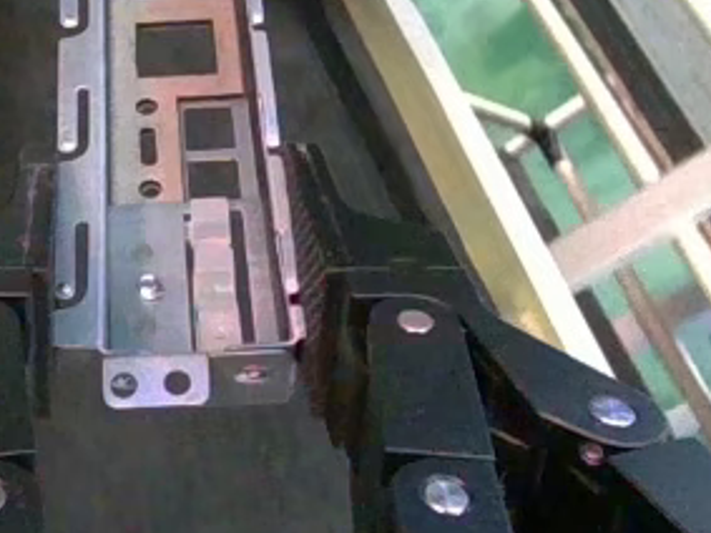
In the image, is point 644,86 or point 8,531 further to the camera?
point 644,86

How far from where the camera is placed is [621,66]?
3.560ft

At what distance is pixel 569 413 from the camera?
4.66 inches

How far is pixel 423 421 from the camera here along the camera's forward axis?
4.35 inches

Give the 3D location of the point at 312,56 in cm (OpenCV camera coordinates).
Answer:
(-1.7, -8.1, 42.6)

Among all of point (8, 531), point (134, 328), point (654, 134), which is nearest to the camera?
point (8, 531)

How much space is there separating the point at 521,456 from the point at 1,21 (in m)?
0.211

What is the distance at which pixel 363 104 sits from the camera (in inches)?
16.62

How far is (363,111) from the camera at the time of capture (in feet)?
1.384

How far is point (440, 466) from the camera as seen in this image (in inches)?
4.12

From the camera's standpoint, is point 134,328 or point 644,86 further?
point 644,86

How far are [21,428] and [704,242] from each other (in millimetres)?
904

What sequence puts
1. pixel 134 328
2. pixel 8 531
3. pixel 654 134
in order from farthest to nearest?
pixel 654 134, pixel 134 328, pixel 8 531

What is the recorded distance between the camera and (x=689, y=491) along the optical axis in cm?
10.9

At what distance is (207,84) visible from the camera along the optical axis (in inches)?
6.79

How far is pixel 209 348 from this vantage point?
0.151 meters

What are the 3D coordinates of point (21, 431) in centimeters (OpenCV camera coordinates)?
(-3.2, 1.6, 10.2)

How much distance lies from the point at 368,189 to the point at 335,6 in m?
0.094

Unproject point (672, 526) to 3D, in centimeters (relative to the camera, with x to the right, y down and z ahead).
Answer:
(2.6, 2.2, 10.5)

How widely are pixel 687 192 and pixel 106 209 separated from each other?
21.83 inches

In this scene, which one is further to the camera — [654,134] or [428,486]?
[654,134]
